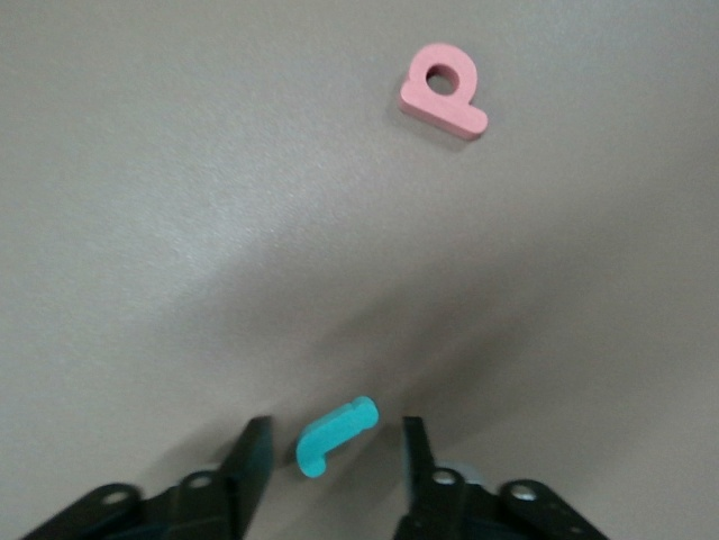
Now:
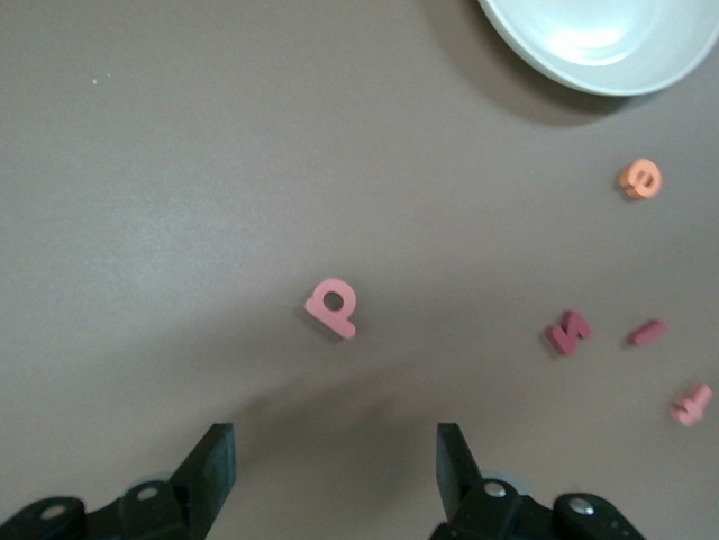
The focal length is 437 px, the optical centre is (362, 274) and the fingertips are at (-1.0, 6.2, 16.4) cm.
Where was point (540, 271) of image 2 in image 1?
out of view
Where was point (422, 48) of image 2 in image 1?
out of view
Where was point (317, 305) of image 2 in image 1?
[419, 90]
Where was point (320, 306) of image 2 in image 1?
[425, 91]
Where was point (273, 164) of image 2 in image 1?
out of view
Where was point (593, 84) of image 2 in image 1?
out of view
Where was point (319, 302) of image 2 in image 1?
[421, 84]
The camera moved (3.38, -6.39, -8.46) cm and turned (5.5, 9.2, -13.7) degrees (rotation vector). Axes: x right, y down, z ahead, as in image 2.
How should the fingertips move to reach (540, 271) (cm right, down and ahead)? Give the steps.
Same point in image 1: out of view, so can't triangulate
Depth by eye: about 28.4 cm
Right of the camera = (x - centre x) * depth / focal length = (540 - 362) * 28.4 / 437 = 11.6 cm
Down from the camera = (y - centre y) * depth / focal length = (271 - 274) * 28.4 / 437 = -0.2 cm
Offset = (right, down, depth) - fingertips = (11.6, -0.2, 28.4) - (-1.0, 6.2, 16.4) = (12.6, -6.4, 12.0) cm
Between the fingers? no
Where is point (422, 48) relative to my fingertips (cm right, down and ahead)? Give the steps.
Same point in image 1: out of view, so can't triangulate
Depth by eye: about 26.5 cm
Right of the camera = (x - centre x) * depth / focal length = (422 - 362) * 26.5 / 437 = 3.6 cm
Down from the camera = (y - centre y) * depth / focal length = (48 - 274) * 26.5 / 437 = -13.7 cm
Offset = (right, down, depth) - fingertips = (3.6, -13.7, 26.5) - (-1.0, 6.2, 16.4) = (4.6, -19.9, 10.1) cm
Between the fingers? no
